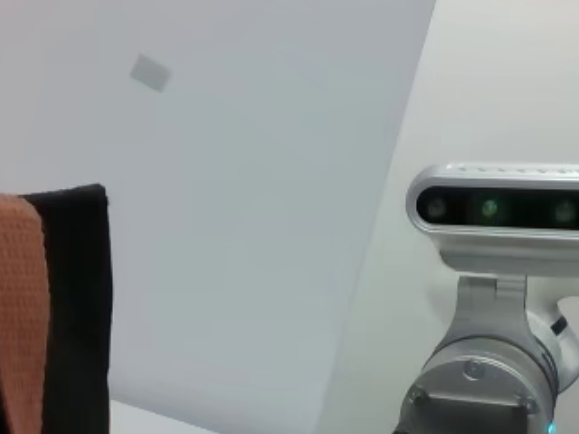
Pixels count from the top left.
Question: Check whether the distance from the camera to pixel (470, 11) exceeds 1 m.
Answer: Yes

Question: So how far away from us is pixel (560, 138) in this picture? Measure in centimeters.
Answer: Depth: 193.4 cm.

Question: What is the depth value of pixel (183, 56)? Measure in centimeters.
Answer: Estimated at 88.5 cm.

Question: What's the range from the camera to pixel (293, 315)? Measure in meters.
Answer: Approximately 0.899 m.

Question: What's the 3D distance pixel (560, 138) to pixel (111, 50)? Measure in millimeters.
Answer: 1211 mm or so.

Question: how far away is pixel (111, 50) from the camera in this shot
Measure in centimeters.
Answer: 88.6 cm.

